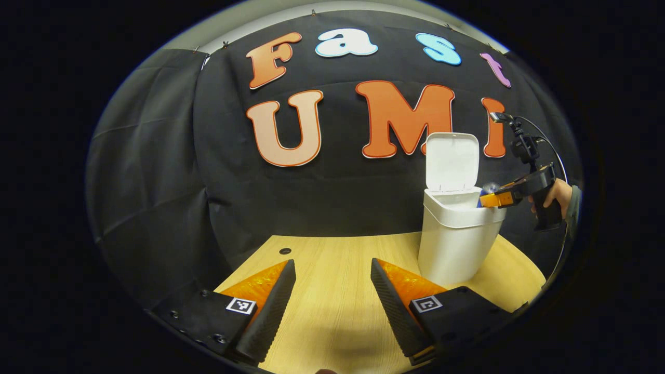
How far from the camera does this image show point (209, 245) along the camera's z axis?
571 millimetres

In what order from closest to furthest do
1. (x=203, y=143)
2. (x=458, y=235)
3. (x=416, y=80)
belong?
1. (x=458, y=235)
2. (x=416, y=80)
3. (x=203, y=143)

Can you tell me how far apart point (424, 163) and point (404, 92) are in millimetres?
298

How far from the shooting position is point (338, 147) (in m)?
0.56

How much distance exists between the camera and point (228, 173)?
639 millimetres

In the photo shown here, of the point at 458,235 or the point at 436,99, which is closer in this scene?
the point at 458,235

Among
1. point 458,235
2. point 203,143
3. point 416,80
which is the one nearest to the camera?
point 458,235

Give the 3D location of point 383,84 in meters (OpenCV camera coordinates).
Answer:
(0.176, -0.409, 0.444)

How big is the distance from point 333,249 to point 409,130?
1.943 ft

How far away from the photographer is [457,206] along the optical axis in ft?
1.37

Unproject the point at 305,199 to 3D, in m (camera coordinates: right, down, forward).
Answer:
(-0.107, 0.045, 0.663)

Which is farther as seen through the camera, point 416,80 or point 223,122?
point 223,122

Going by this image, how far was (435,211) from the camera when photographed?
33.5 centimetres

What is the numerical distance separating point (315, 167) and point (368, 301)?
532 mm

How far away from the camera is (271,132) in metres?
0.58

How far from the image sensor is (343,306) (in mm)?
345

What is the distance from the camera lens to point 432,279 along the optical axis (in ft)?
1.09

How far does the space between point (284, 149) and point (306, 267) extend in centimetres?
50.3

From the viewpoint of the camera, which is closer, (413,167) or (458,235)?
(458,235)

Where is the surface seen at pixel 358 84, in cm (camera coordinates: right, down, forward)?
(9.1, -41.0, 46.1)

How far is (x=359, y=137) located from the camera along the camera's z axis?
0.54 metres

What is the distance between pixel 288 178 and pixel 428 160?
504 mm

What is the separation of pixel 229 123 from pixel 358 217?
2.461ft
